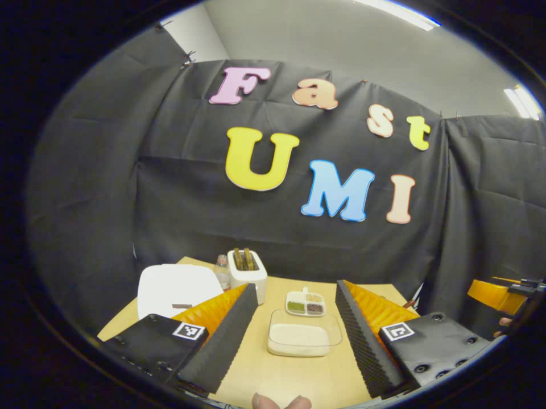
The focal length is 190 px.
<question>depth of point <249, 216>
Measure in centimeters. Just the number.</question>
<answer>85.6</answer>
<question>I need the depth offset of point <228, 276> relative to point <273, 330>, please. Measure in centimeters. Just the number.</question>
<answer>12.3</answer>
<question>Could you tell me how far apart point <220, 145> and point <211, 114> really are in centimeters? Just the number.</question>
<answer>21.9</answer>
<question>Say the depth of point <211, 114>. Measure in centimeters. Just the number.</question>
<answer>79.6</answer>
